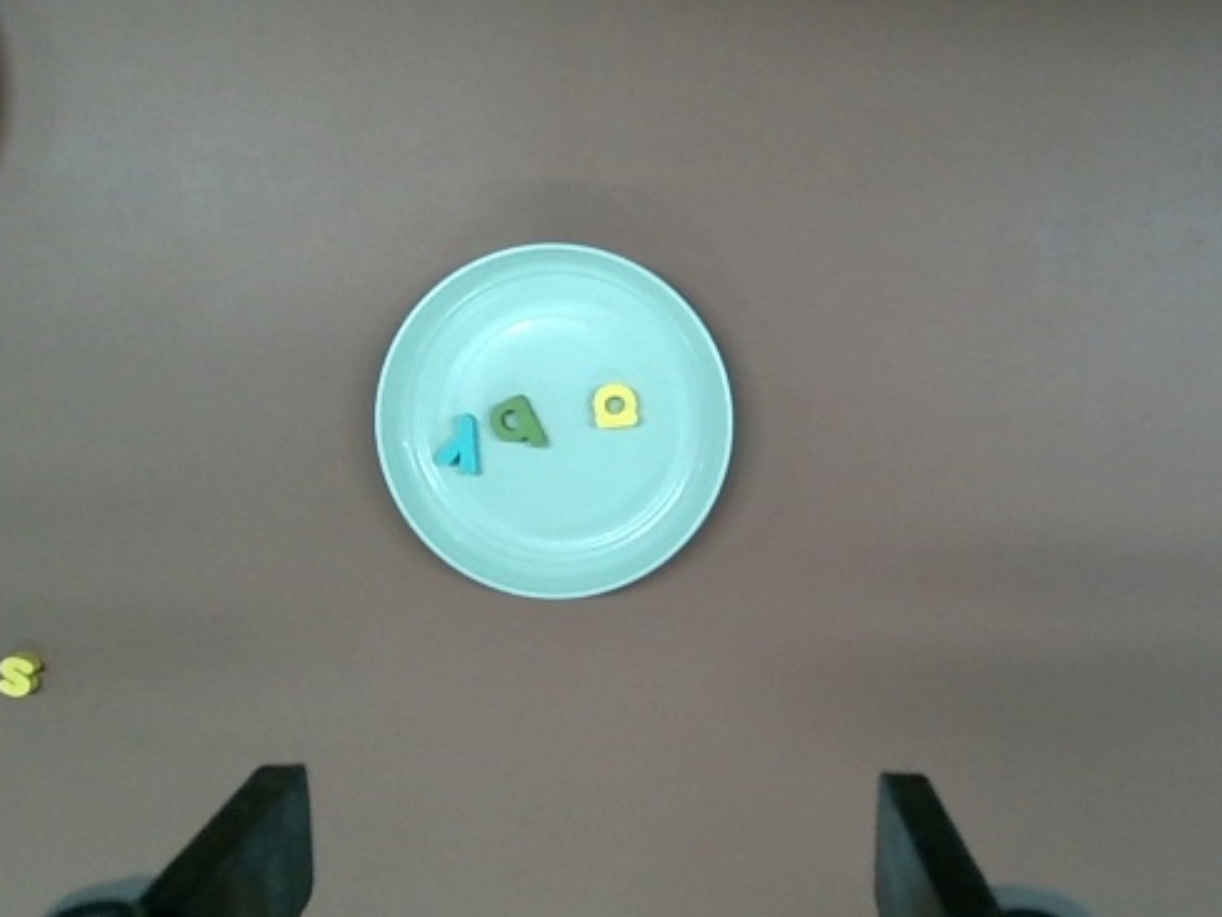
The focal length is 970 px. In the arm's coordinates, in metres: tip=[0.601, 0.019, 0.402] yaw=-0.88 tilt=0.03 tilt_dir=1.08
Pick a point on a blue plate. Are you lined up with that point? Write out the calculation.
Blue plate: pixel (568, 513)
Spot straight below the gripper: (650, 486)
Gap right in the image ≈ -0.048 m
Gap up in the image ≈ -0.015 m
Image right, in the arm's axes = (cos(yaw), sin(yaw)) = (cos(-0.88), sin(-0.88)) = (0.637, -0.771)
Image up, in the arm's axes = (-sin(yaw), cos(yaw)) = (0.771, 0.637)
Move = gap right * image right + gap up * image up = -0.048 * (0.637, -0.771) + (-0.015) * (0.771, 0.637) = (-0.042, 0.027) m
Goal = tip + move = (0.601, 0.019) + (-0.042, 0.027) = (0.559, 0.046) m
Distance to move = sqrt((-0.042)^2 + 0.027^2) = 0.050 m
Lined up (within 0.02 m)? 0.050 >= 0.02, so no
